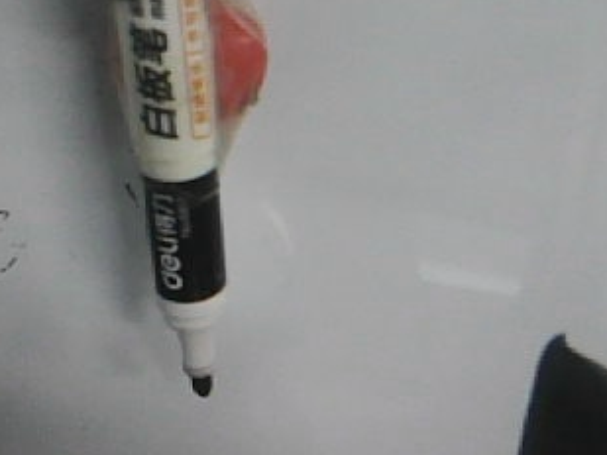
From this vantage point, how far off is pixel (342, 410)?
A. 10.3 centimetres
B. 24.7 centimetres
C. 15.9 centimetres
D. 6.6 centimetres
B

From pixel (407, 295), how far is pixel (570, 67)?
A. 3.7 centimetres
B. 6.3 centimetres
B

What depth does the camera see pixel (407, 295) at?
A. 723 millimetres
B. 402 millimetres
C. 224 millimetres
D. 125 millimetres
C

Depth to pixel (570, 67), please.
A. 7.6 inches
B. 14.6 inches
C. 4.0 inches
A

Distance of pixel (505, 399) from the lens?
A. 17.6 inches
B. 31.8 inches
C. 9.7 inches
C

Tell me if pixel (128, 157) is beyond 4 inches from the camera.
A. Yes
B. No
A

